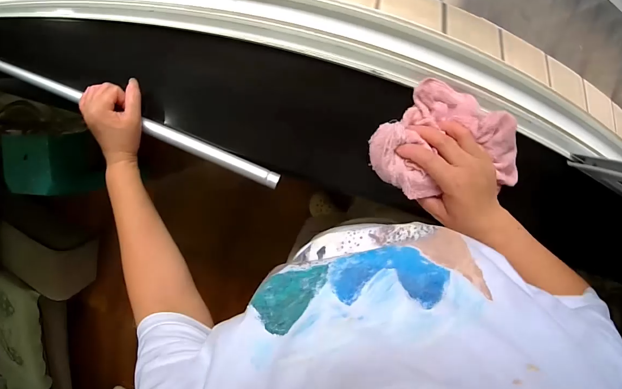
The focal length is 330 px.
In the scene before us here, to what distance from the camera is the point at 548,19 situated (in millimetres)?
1056

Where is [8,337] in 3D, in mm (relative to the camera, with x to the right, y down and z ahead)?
(-1590, 828, 1116)

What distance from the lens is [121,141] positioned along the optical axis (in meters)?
0.35

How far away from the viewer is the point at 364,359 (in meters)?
0.20

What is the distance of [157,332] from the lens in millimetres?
293

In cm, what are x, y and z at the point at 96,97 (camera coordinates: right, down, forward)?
(-27.1, -12.4, 34.8)

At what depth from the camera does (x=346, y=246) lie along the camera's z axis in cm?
38.3

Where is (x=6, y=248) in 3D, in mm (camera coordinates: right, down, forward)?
(-1349, 272, 1016)

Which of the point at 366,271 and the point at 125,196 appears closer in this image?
the point at 366,271

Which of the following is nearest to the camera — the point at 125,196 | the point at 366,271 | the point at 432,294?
the point at 432,294

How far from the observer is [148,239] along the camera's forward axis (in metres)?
0.35

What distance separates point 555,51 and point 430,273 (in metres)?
1.69

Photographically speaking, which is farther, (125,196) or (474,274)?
(125,196)

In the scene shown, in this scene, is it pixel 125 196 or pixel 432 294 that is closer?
pixel 432 294

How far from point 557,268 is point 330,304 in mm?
306

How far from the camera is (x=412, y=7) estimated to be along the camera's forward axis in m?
0.42

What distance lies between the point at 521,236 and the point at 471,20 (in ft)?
1.11

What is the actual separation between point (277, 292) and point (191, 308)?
127mm

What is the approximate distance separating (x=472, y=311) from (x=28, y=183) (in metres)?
1.15

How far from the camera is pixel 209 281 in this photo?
1326 mm

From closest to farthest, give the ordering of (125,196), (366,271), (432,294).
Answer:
(432,294) → (366,271) → (125,196)

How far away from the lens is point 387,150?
35.6cm

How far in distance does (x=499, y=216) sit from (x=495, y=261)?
0.09 metres
